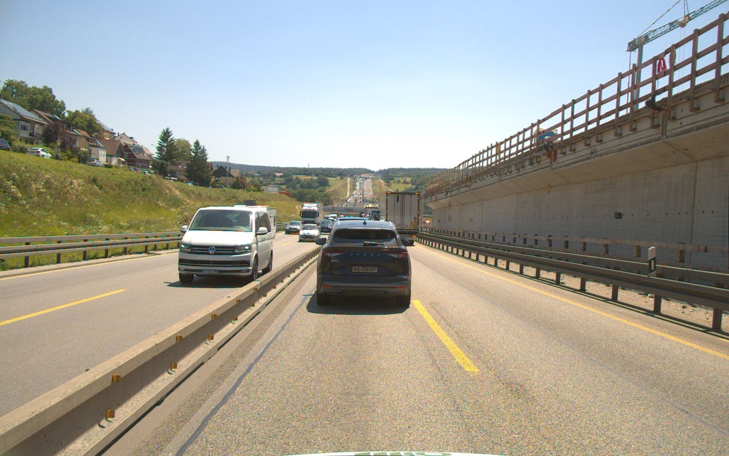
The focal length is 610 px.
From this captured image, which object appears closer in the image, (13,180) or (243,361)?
(243,361)

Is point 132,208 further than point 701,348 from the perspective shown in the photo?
Yes

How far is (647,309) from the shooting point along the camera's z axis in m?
12.3

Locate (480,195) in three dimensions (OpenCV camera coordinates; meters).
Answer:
(8.29, -2.04, 46.35)

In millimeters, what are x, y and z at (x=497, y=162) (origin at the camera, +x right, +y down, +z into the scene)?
(7787, -3638, 37592)

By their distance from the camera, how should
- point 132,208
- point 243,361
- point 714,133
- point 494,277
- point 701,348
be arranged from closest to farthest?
1. point 243,361
2. point 701,348
3. point 714,133
4. point 494,277
5. point 132,208

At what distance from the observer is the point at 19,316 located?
9747mm

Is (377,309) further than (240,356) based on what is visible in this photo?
Yes

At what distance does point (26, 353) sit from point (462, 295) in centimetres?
924

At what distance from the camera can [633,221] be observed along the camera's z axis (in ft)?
69.6

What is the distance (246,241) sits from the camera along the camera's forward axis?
1592 cm

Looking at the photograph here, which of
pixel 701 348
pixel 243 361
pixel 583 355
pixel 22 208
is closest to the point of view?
pixel 243 361

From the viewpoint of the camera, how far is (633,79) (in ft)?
62.3

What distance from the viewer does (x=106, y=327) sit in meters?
8.92

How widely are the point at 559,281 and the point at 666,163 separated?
16.2ft

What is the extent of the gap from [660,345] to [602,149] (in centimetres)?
1466

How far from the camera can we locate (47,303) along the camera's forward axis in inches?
446

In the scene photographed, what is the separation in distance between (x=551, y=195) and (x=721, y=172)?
14.5 m

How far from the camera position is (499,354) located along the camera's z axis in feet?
24.6

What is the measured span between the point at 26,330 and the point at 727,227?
52.1ft

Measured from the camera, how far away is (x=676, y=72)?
16.7 meters

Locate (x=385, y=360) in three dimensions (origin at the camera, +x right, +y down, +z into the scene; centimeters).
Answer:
(18, 155, 731)

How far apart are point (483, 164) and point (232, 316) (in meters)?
35.0
